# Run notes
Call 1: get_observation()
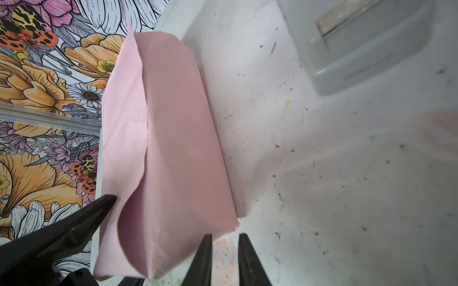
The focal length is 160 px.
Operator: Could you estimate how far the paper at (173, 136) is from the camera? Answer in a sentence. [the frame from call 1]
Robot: The paper at (173, 136) has a depth from the camera of 5.2 in.
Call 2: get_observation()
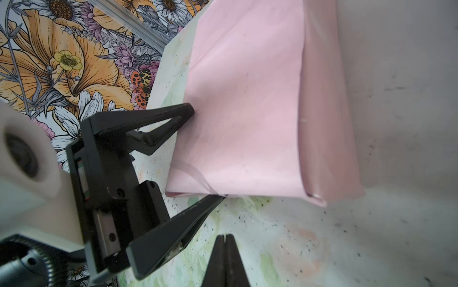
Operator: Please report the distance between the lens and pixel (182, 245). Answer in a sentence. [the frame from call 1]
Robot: Measured from the camera, pixel (182, 245) is 4.4 in away.
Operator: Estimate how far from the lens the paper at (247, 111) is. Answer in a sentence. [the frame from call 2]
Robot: Measured from the camera, the paper at (247, 111) is 3.5 in away.
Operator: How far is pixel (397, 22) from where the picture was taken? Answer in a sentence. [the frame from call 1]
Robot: From where the picture was taken, pixel (397, 22) is about 2.7 in away.
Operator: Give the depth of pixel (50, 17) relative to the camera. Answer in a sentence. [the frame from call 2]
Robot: The z-distance from the camera to pixel (50, 17) is 19.5 in.
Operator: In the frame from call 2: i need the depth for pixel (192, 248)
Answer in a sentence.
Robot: Looking through the camera, pixel (192, 248) is about 9.0 in away.
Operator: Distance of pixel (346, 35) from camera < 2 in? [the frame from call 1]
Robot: No.
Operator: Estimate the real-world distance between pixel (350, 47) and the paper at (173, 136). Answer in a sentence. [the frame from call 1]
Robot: The Euclidean distance from pixel (350, 47) to the paper at (173, 136) measures 4.8 in.
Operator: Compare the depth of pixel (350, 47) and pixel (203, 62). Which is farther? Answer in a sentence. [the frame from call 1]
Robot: Seen from the camera, of pixel (350, 47) and pixel (203, 62) the further one is pixel (203, 62).
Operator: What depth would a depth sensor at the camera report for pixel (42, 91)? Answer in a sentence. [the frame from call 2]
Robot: Measured from the camera, pixel (42, 91) is 19.7 in away.
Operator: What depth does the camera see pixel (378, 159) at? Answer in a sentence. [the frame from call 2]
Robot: Relative to the camera, pixel (378, 159) sits at a depth of 4.3 in.
